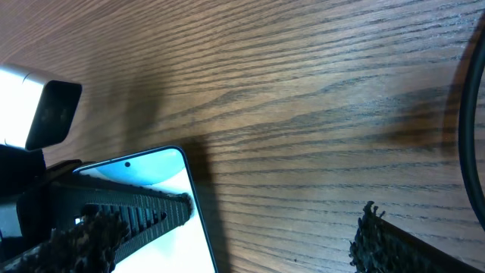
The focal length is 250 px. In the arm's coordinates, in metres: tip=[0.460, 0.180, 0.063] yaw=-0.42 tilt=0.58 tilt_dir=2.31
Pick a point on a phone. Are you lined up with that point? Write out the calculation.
Phone: pixel (154, 169)
Going straight down, the gripper lands at: (298, 171)
Gap right in the image: about -0.089 m
Gap up in the image: about -0.005 m
Image right, in the arm's axes = (cos(yaw), sin(yaw)) = (cos(-0.42), sin(-0.42)) = (0.913, -0.408)
Image up, in the arm's axes = (-sin(yaw), cos(yaw)) = (0.408, 0.913)
Move = gap right * image right + gap up * image up = -0.089 * (0.913, -0.408) + (-0.005) * (0.408, 0.913) = (-0.083, 0.032) m
Target = tip + move = (0.460, 0.180) + (-0.083, 0.032) = (0.377, 0.212) m
Length of the move = sqrt((-0.083)^2 + 0.032^2) = 0.089 m
Lined up (within 0.02 m)? 0.089 >= 0.02, so no
